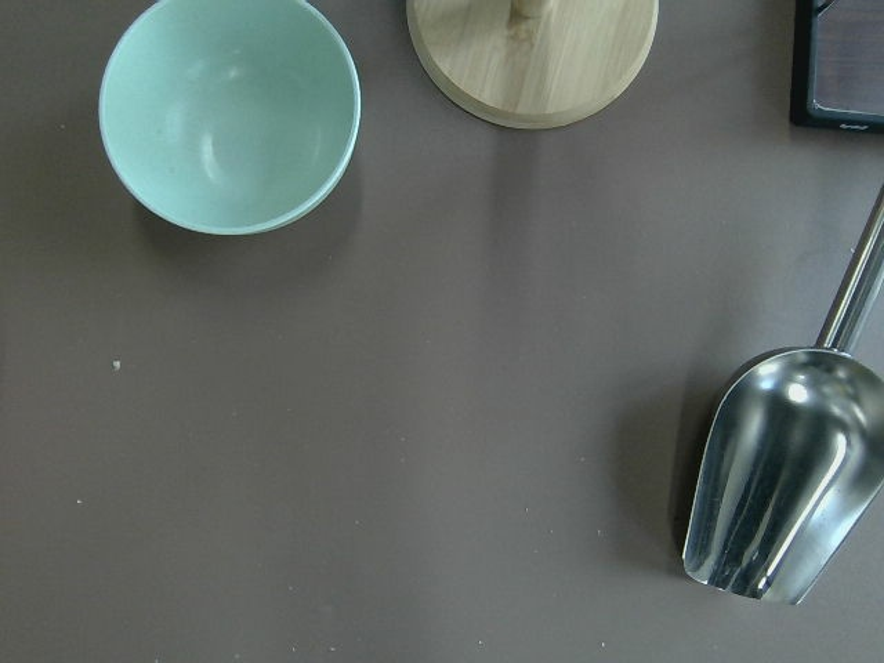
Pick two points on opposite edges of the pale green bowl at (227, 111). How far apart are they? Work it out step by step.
True size ~ 13.4 cm
Opposite edges: (98, 117), (359, 117)
Size in the image = 359 - 98 = 261 px
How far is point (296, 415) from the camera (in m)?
0.376
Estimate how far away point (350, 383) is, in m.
0.378
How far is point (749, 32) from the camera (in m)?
0.393
